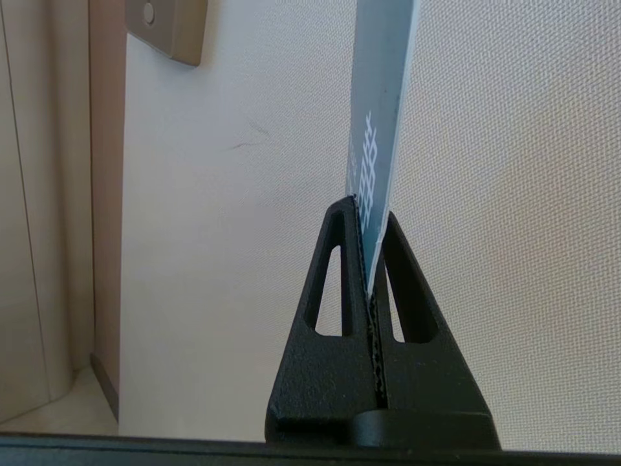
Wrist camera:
Query: If you measured straight from point (535, 238) to point (522, 219) with a ruler, what would you get, in centimeters? Digits only.
Result: 0.9
Query: What's the z-distance of point (522, 219) from the camera, in centimeters? Digits only.
Result: 17.1
Query: Estimate the camera's range to point (308, 153). (in centimeters) Digits only.
Result: 24.5
Query: Is point (564, 62) farther from the camera than point (411, 202), or is it the other way around?
Result: point (411, 202)
Query: Distance from camera to point (535, 238): does it exceed 30 cm?
Result: No.
Query: Check whether the distance from the camera to point (585, 122) is below 20 cm.
Result: Yes.
Query: Tell me the distance from the camera to point (464, 119). (in centimeters) Digits only.
Result: 18.0
Query: how far apart point (464, 119) and point (411, 202)
(in centimeters) Digits only.
Result: 4.6
